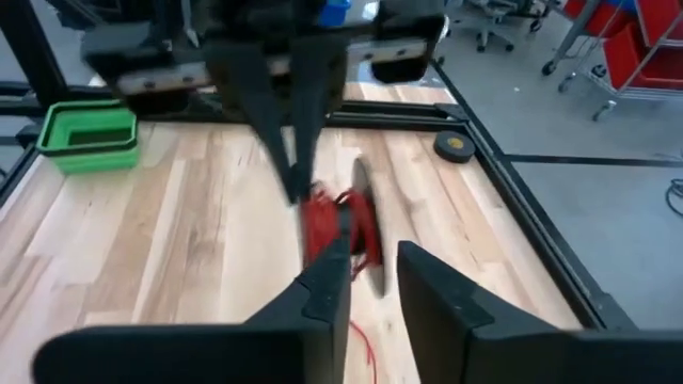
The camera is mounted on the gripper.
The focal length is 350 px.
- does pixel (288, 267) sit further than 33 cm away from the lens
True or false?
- True
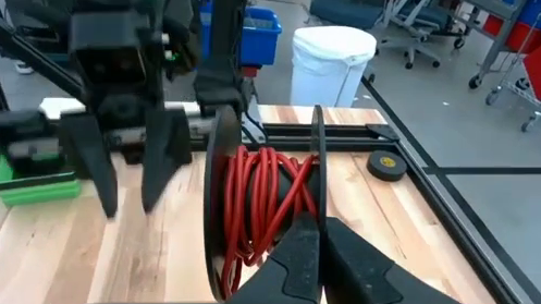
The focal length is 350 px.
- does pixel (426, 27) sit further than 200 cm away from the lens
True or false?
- True
